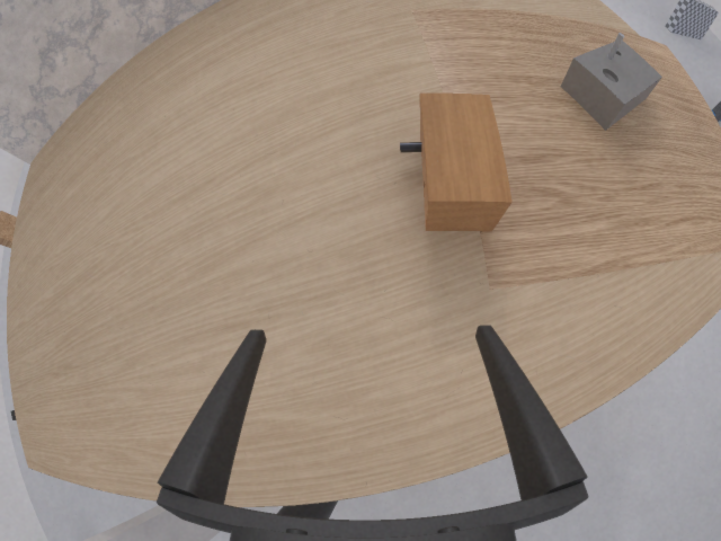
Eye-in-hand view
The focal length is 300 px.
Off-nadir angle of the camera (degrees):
16
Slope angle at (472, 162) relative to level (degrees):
0
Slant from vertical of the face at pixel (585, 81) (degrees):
0
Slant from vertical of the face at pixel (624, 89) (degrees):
90
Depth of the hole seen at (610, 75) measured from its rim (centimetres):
0.6
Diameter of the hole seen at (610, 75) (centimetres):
2.2
